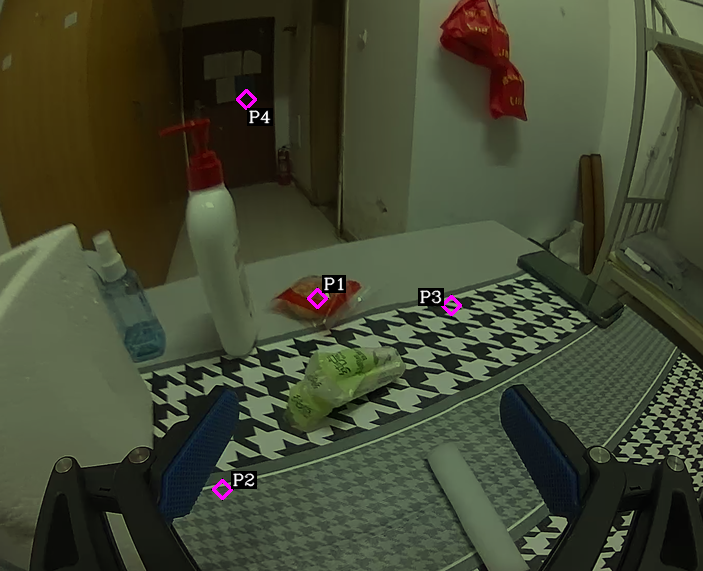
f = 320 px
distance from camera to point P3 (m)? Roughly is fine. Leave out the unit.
0.34

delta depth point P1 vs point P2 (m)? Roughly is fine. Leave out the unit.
0.14

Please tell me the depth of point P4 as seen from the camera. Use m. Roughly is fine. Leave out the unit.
2.98

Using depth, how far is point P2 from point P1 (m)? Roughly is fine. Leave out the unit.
0.20

